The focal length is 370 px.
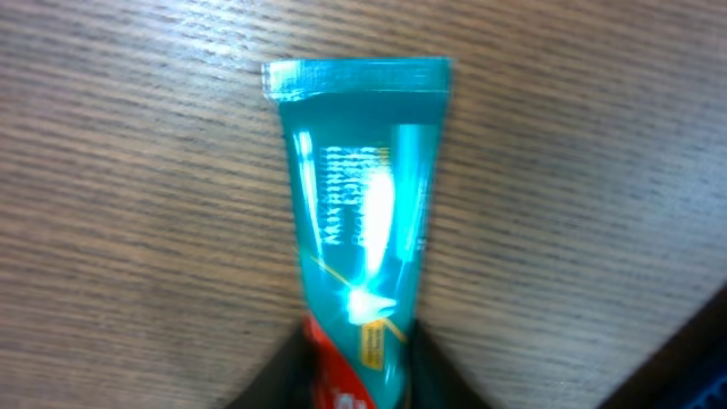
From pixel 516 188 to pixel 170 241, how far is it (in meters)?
0.088

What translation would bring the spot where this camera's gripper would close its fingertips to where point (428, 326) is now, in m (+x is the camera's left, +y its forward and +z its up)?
(-0.018, 0.005, 0.001)

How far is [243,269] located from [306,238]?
29 mm

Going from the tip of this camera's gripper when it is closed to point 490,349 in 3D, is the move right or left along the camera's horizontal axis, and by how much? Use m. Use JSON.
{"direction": "right", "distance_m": 0.036}

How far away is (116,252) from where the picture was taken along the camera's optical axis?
0.097m

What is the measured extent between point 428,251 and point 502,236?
0.019 metres

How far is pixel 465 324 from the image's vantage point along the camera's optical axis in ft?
0.328

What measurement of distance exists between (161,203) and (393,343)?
0.216ft

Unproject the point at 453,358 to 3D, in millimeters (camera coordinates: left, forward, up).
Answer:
(-25, 104, -43)

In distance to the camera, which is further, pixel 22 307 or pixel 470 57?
pixel 22 307

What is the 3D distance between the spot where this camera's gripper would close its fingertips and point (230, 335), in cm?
3.8

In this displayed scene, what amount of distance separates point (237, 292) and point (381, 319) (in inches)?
1.67

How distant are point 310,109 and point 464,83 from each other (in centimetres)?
3.4

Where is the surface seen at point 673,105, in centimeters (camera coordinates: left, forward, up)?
(-6.8, 8.1, 2.2)

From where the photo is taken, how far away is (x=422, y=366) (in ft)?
0.229

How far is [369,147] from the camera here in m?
0.074

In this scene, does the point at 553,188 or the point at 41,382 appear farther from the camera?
the point at 41,382

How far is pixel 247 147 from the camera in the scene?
8.7cm

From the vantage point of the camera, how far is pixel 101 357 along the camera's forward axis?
0.107 metres

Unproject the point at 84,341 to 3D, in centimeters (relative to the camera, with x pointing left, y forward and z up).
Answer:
(8.1, 10.6, -3.9)

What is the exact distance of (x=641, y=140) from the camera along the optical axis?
0.084m

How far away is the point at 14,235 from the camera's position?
0.096m

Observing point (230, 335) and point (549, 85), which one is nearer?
point (549, 85)

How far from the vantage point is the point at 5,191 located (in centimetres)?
9.2

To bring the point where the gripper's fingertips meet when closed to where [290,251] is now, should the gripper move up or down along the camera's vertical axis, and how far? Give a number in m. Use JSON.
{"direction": "up", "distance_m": 0.022}
